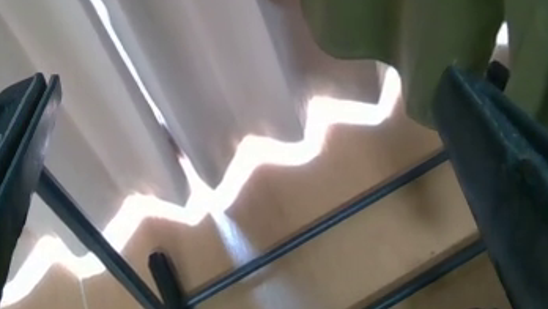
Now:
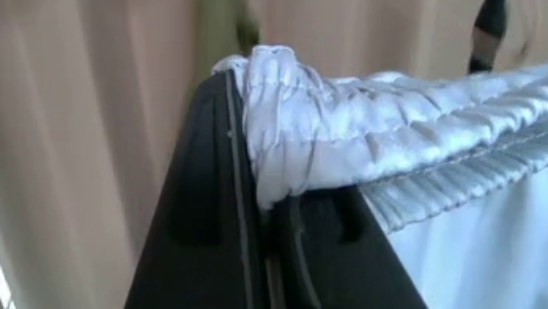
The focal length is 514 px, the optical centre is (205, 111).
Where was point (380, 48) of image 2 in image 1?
out of view
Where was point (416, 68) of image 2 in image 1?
out of view
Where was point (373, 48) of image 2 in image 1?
out of view
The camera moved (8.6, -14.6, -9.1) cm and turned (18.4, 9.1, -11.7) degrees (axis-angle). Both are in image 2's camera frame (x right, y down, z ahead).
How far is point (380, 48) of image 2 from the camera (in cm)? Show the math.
Same point in image 1: out of view, so can't triangulate
Depth by eye ~ 78.3 cm
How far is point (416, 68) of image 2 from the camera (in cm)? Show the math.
Same point in image 1: out of view, so can't triangulate
Depth by eye ~ 83.0 cm
